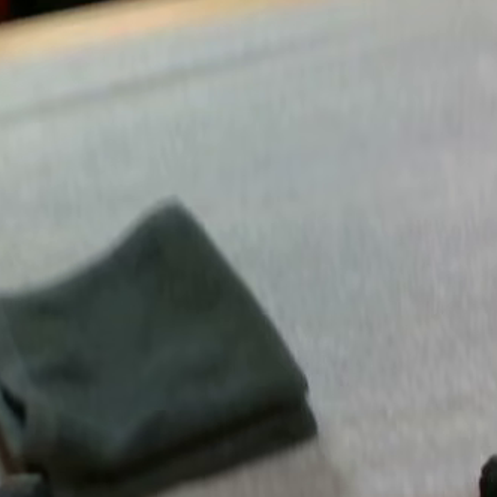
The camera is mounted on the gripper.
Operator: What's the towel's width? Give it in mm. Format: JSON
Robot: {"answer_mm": 145}
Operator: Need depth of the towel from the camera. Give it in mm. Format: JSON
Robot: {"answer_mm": 477}
